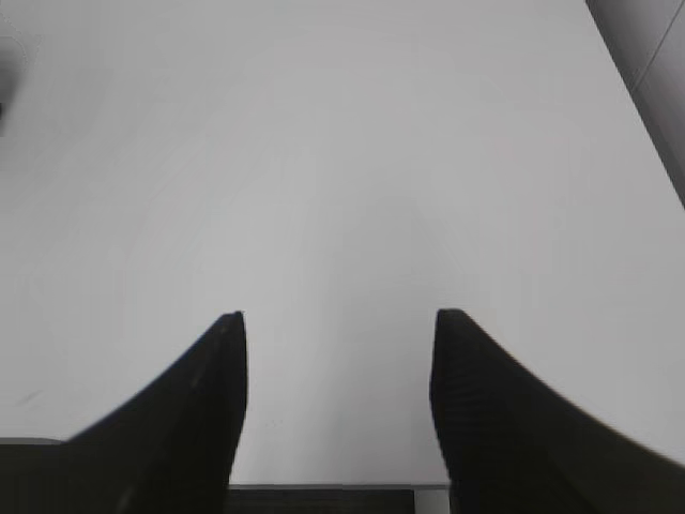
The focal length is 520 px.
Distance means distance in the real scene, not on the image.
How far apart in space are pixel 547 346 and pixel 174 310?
0.850 feet

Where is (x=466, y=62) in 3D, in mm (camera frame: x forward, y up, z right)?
(529, 175, 121)

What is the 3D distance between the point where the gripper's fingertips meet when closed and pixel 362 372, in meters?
0.236

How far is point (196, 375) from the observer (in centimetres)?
8.9

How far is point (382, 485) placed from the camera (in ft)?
1.021

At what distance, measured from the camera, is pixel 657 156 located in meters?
0.454

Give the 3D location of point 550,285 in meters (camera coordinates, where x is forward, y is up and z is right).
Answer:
(0.383, -0.035, 0.149)

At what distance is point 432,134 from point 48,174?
13.05 inches

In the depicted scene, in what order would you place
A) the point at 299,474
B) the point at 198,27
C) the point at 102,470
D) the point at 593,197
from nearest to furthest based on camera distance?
the point at 102,470 < the point at 299,474 < the point at 593,197 < the point at 198,27

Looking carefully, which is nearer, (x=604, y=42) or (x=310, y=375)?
(x=310, y=375)

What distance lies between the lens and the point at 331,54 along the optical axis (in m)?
0.538

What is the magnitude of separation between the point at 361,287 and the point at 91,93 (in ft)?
1.080

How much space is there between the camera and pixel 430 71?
0.522m

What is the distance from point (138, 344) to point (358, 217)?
0.185m

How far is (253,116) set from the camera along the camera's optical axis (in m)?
0.487

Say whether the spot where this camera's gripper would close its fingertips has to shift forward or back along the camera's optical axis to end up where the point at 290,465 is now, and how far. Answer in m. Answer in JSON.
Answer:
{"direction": "forward", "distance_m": 0.195}

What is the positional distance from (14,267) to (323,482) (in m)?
0.275

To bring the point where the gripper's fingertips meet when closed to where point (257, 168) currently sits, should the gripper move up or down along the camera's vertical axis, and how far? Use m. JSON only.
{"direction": "up", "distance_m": 0.085}

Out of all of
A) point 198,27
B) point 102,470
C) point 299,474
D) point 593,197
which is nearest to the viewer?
point 102,470

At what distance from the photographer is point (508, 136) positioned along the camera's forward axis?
47.0cm

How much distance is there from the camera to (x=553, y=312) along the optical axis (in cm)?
37.2

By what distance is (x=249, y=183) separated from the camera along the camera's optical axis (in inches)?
17.34

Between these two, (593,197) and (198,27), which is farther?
(198,27)

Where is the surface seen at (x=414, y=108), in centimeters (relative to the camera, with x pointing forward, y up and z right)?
(49.2, 12.1, 6.5)

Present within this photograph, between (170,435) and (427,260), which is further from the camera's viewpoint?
(427,260)

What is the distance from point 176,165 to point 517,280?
0.294m

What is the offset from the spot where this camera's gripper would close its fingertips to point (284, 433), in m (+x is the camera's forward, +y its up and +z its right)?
(0.205, -0.095, -0.036)
